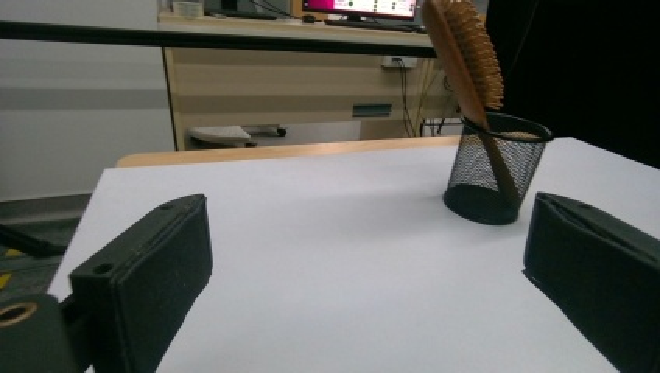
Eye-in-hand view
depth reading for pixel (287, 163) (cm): 45
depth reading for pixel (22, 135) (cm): 118
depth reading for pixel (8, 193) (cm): 125
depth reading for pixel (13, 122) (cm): 115
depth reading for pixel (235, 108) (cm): 144
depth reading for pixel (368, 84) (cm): 160
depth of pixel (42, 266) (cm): 116
